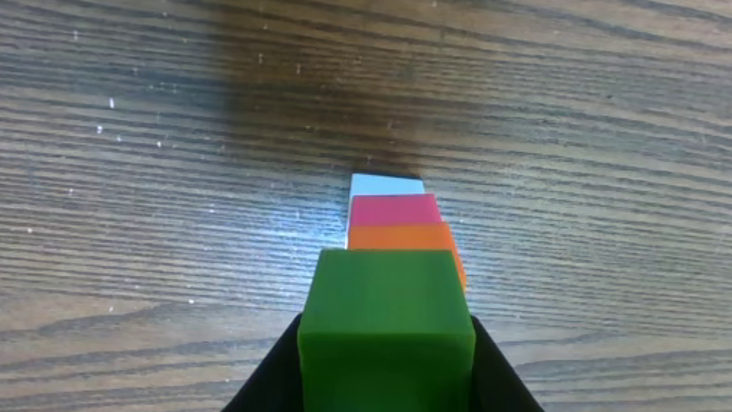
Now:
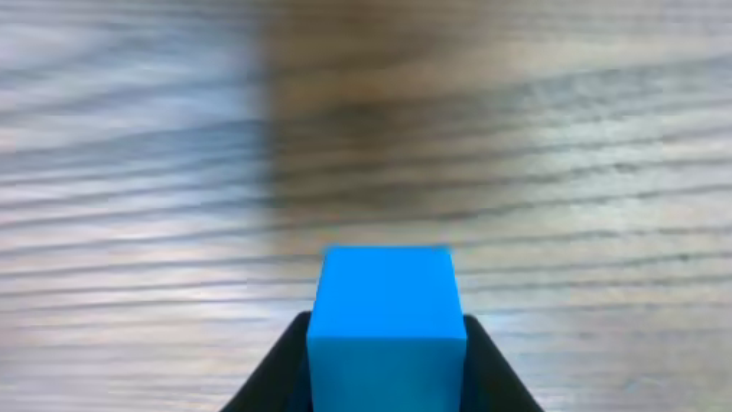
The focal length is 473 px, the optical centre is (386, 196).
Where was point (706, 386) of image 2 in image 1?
out of view
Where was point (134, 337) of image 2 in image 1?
out of view
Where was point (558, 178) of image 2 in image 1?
out of view
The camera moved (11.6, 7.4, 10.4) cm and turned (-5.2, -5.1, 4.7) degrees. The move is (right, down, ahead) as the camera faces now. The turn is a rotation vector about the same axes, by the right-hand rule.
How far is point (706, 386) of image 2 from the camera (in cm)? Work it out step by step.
Match in image 1: out of view, so can't triangulate
Depth: about 13.6 cm
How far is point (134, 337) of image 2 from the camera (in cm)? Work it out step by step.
Match in image 1: out of view, so can't triangulate
Depth: about 13.2 cm
